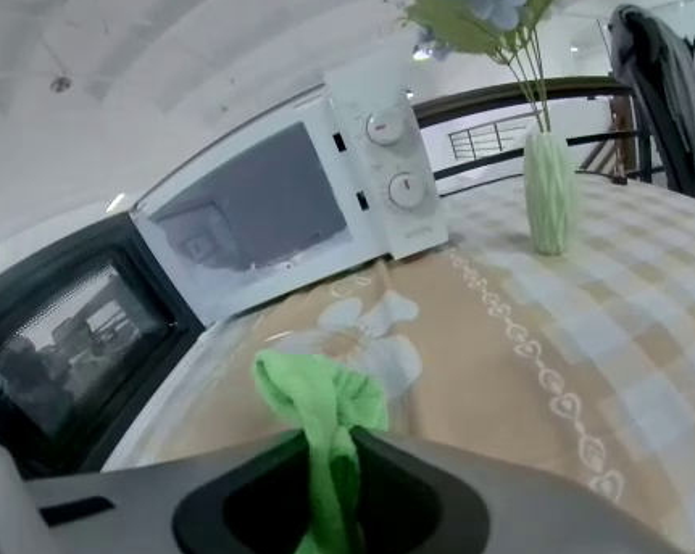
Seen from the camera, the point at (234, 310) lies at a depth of 37.2 cm.
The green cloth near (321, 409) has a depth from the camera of 9.8 cm.
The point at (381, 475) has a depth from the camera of 7.2 cm.
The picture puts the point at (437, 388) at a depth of 14.0 cm.
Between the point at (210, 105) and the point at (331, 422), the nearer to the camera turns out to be the point at (331, 422).
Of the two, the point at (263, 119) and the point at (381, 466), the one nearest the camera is the point at (381, 466).
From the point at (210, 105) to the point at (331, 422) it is 579.3 cm.
